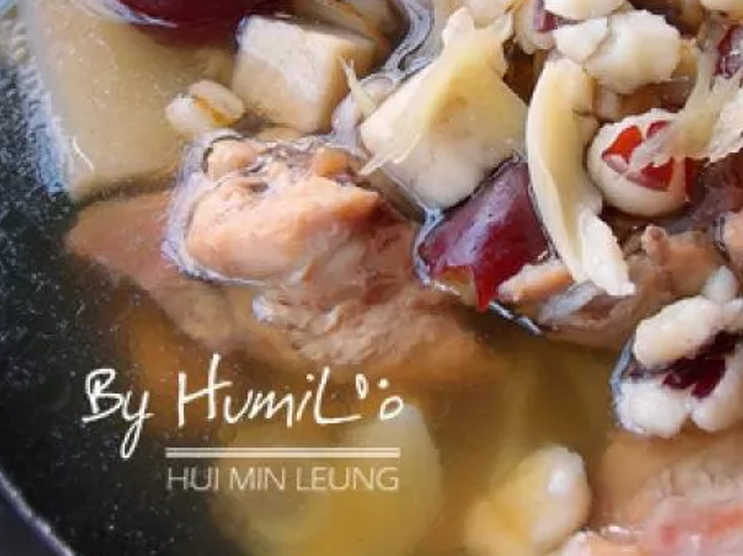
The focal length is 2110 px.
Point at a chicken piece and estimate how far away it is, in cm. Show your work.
Pixel: (287, 264)
Edges: (91, 205), (494, 360)
Span in pixels = √((494 − 91)² + (360 − 205)²) = 432 px
Actual span ≈ 4.1 cm
Distance from the camera = focal length × actual span / span in pixels = 2110 × 4.1 / 432 = 20.0 cm
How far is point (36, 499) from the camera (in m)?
0.19
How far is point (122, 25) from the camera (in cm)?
22.0
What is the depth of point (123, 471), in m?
0.19
